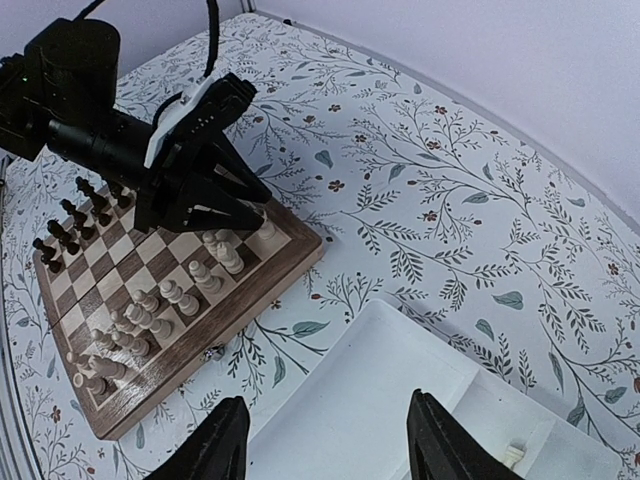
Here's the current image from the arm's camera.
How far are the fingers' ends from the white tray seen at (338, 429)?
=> The separation between the fingertips and the white tray measures 17.9 cm.
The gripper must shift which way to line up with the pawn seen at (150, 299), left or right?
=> To grasp the pawn seen at (150, 299), the jaws have to slide left.
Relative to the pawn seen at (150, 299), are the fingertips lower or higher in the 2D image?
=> The fingertips are lower in the 2D image.
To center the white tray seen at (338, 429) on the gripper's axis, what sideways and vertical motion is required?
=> To line the gripper up with the white tray seen at (338, 429) in its own frame, it should move 1.3 cm right and 15.3 cm down.
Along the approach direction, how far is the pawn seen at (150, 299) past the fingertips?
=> For the fingertips to be even with the pawn seen at (150, 299), the arm must advance 17.2 cm.
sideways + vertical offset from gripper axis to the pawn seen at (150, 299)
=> To center the pawn seen at (150, 299) on the tool axis, the gripper moves 15.8 cm left and 8.6 cm down.
